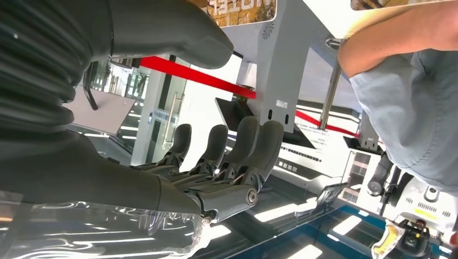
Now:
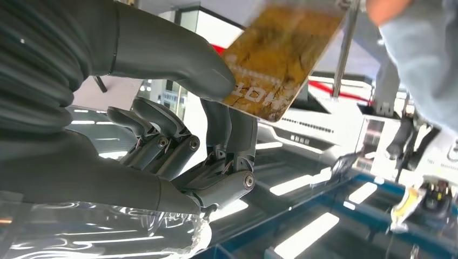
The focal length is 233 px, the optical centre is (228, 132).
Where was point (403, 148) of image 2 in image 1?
[383, 185]
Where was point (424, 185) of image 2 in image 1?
[403, 224]
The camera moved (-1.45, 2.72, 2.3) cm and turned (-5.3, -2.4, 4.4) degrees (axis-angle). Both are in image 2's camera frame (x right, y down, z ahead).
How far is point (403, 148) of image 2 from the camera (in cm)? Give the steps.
Match in image 1: (383, 185)
Lens distortion: small
With the camera's turn undone = (383, 185) rotated by (5.3, 2.4, -4.4) degrees = (398, 151)
Shift in x = 398 − 403 = -5 px, too small to triangulate
Estimated depth ≈ 157.6 cm
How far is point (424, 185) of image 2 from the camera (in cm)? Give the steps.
Match in image 1: (403, 224)
Lens distortion: small
With the camera's turn undone = (403, 224) rotated by (5.3, 2.4, -4.4) degrees = (419, 189)
Shift in x = 419 − 424 = -5 px, too small to triangulate
Estimated depth ≈ 153.9 cm
